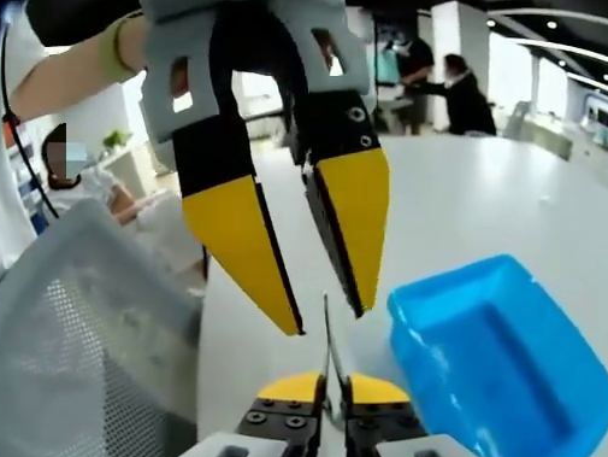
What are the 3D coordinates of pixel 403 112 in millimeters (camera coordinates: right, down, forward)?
(868, -1068, 2014)

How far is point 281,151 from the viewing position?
26.42 inches

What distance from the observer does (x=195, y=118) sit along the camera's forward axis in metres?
0.068

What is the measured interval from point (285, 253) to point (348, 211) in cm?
22.6

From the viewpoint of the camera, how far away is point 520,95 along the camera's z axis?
2876 mm

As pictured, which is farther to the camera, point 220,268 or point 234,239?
point 220,268

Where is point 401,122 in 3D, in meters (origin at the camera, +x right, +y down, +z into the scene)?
(0.861, -0.990, 2.072)

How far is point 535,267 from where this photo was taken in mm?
208

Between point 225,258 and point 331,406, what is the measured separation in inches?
5.56

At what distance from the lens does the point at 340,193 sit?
70 millimetres

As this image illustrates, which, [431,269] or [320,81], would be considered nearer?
[320,81]

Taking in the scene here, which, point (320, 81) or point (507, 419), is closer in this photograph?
point (320, 81)

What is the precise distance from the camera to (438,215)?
32.1 centimetres

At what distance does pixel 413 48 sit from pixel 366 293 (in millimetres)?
2175

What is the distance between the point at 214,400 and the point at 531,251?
15.06 inches

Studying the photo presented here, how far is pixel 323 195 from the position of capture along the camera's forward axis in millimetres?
71

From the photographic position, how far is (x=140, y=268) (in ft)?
0.634

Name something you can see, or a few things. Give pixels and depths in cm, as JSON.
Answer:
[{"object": "blue container", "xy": [497, 376], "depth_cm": 12.5}]
